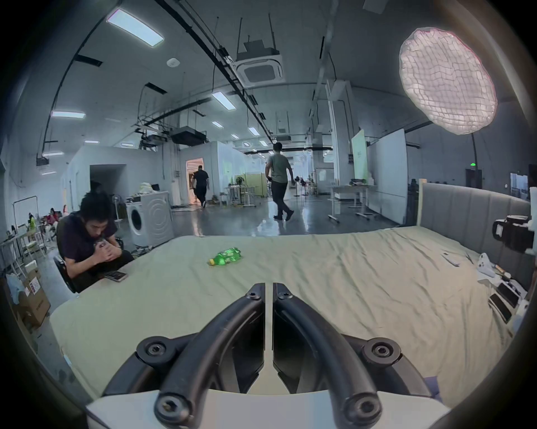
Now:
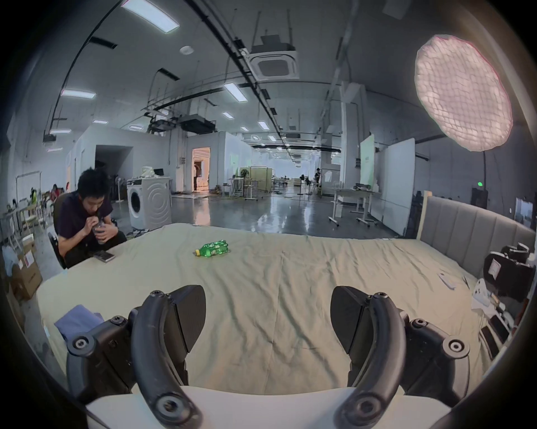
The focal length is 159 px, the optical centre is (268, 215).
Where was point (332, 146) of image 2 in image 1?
[323, 145]
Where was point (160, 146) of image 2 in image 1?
[153, 161]
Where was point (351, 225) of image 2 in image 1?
[351, 220]
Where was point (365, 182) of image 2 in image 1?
[360, 176]
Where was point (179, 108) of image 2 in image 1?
[168, 121]
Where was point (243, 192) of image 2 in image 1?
[240, 200]
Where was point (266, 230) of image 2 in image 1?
[267, 234]
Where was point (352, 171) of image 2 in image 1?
[346, 168]
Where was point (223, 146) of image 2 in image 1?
[216, 156]
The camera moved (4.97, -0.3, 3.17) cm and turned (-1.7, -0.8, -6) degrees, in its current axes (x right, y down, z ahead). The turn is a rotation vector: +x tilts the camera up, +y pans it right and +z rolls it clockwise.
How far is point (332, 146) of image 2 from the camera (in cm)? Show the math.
In image 1: (323, 145)
Lens distortion: too large to triangulate
Estimated depth: about 657.4 cm
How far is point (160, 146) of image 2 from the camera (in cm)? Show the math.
In image 1: (153, 161)
Lens distortion: too large to triangulate
Estimated depth: about 584.8 cm
